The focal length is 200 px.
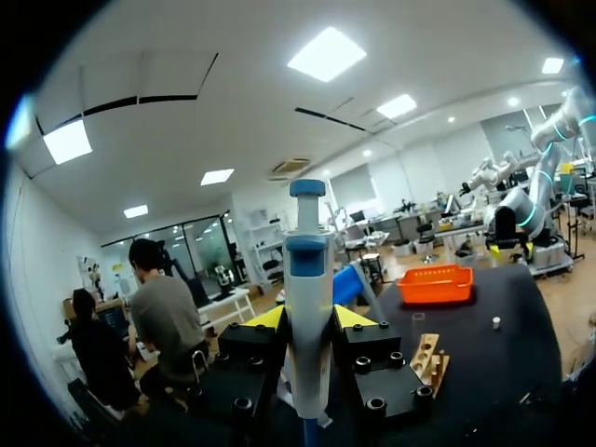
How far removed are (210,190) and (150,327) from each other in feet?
13.123

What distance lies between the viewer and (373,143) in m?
3.965

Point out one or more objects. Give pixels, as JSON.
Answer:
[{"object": "white plastic pipette", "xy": [307, 279]}]

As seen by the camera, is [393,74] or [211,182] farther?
[211,182]

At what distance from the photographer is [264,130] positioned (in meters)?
2.493

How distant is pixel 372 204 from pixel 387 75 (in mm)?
4302

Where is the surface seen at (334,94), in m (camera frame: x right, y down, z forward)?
(0.340, -1.729, 2.011)

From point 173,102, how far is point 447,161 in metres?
5.524

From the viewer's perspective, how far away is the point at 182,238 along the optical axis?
4.881m

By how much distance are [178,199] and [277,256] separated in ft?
9.159

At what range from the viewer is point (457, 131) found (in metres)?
3.440

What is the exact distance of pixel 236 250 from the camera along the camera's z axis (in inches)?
229.62

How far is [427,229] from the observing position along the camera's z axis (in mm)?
3083

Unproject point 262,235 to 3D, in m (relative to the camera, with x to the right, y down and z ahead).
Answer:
(-1.175, 0.055, 5.053)

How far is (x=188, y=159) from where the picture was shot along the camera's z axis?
2.431m

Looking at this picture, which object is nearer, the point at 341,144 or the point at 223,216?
the point at 341,144

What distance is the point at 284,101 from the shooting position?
1.921 m

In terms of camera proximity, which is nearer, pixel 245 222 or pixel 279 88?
pixel 279 88
